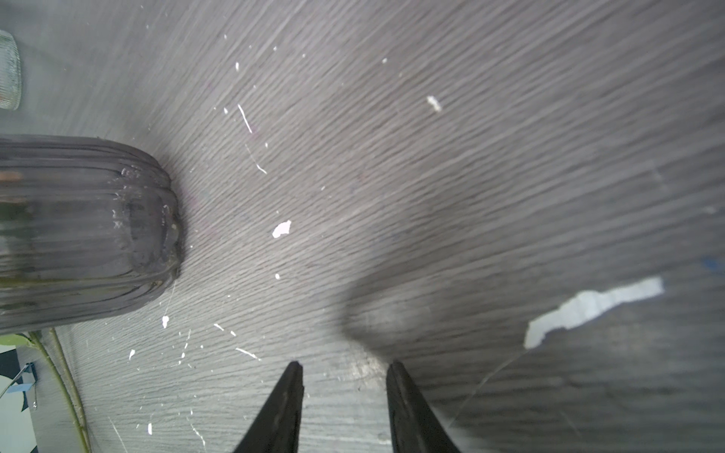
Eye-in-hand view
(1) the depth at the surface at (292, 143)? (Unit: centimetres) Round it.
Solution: approx. 11 cm
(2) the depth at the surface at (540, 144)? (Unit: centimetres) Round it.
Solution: approx. 7 cm
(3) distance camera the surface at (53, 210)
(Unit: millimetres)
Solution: approx. 125 mm
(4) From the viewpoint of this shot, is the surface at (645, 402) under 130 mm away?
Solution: yes
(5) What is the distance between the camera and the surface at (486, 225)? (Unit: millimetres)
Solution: approx. 79 mm
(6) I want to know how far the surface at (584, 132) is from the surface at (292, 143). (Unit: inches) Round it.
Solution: approx. 4 in
